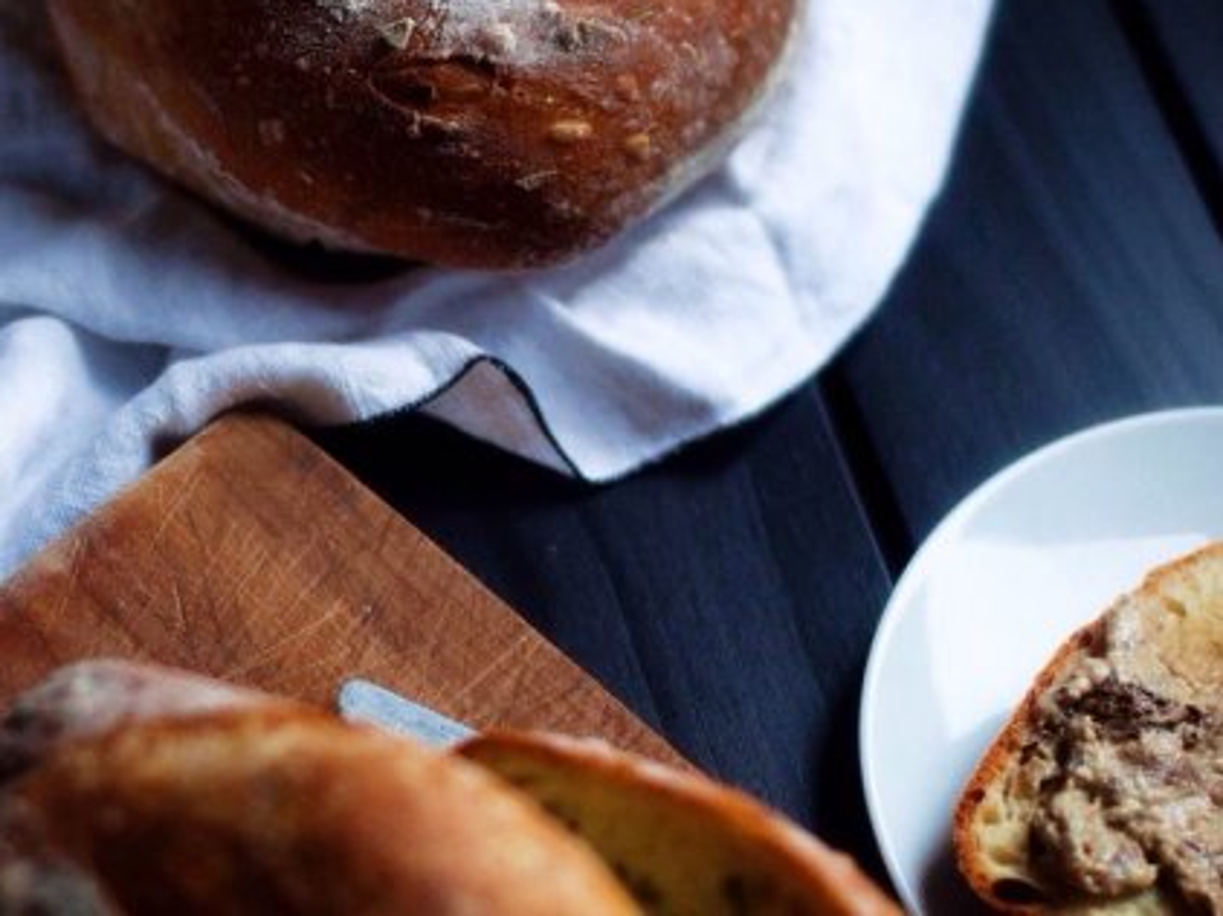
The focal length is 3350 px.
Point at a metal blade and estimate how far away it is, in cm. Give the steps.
Pixel: (398, 714)
Edges: (337, 691), (465, 737)
Size in pixels = √((465 - 337)² + (737 - 691)²) = 136 px
Real size ≈ 3.2 cm
Depth = focal length × real size / size in pixels = 3350 × 3.2 / 136 = 78.8 cm
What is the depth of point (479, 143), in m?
0.84
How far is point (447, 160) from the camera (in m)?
0.84
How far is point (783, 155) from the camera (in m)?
0.92
